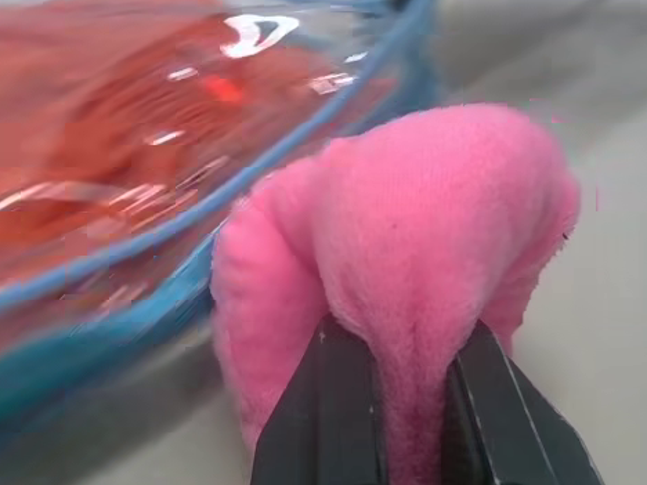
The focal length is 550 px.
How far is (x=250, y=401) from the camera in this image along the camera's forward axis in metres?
0.098

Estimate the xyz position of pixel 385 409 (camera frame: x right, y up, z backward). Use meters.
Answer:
(0.008, -0.021, -0.067)

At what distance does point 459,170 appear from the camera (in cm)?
7.4

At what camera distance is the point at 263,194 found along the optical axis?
101mm

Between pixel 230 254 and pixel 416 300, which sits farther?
pixel 230 254

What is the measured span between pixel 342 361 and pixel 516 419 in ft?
0.070

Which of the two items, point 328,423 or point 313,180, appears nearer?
point 328,423

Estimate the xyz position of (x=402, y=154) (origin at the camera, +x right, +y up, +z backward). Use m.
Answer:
(0.011, 0.013, -0.079)

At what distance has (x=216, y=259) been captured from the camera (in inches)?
4.07

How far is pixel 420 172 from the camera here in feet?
0.248

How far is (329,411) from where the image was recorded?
61 millimetres

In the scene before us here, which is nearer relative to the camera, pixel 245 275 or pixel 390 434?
pixel 390 434

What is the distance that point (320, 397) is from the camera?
6.3cm

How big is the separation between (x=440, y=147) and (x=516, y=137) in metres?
0.011

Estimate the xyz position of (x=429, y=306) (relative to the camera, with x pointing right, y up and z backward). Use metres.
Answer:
(0.013, -0.008, -0.068)

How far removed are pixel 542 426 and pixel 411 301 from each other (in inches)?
0.82

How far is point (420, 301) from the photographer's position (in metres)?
0.068

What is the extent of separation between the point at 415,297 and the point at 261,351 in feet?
0.123

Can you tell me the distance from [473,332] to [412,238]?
0.014m

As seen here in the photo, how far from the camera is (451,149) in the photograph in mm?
76

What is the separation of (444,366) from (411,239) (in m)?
0.017
